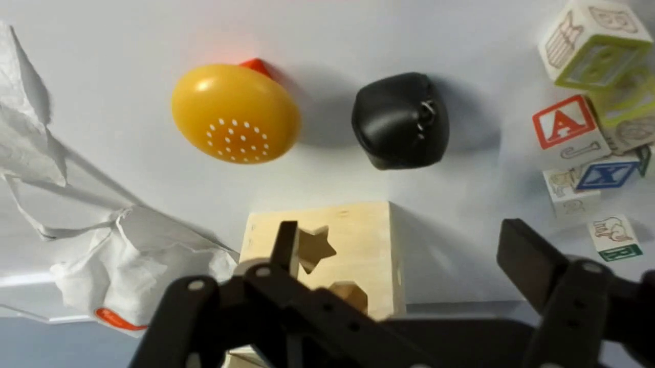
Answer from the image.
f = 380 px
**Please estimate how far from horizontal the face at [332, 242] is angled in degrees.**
89

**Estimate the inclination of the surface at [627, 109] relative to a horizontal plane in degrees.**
87

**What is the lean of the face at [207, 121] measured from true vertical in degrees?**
77

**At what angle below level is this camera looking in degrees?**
35

